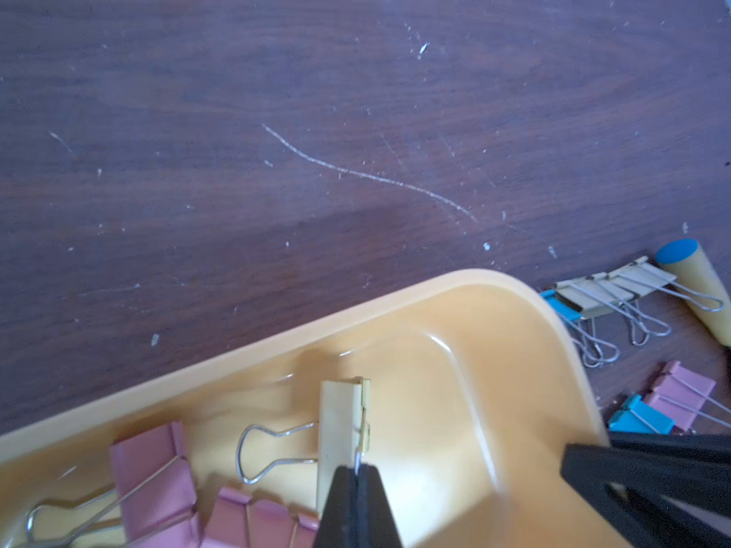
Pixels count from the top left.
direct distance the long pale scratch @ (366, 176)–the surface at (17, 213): 163 mm
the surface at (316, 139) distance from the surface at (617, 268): 245 mm
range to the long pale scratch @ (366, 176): 187 mm
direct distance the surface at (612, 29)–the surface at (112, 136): 394 mm
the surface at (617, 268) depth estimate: 250 mm
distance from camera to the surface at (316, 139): 180 mm
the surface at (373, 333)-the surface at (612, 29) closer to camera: the surface at (373, 333)
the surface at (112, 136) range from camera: 144 mm
